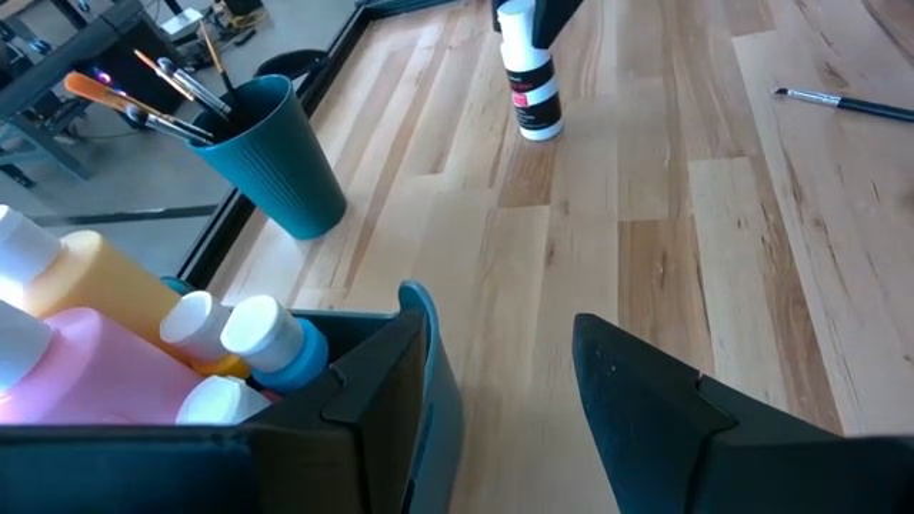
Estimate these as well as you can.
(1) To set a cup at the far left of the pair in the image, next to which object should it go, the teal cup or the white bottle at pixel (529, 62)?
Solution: the teal cup
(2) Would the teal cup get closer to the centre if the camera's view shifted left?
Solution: yes
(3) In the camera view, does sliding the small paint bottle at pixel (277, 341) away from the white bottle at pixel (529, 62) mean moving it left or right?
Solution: left
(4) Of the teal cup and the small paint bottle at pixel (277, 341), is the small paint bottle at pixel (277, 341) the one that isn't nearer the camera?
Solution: no
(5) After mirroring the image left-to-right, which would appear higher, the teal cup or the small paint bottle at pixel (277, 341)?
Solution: the teal cup
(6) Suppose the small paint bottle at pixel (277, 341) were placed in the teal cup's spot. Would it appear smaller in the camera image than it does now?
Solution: yes
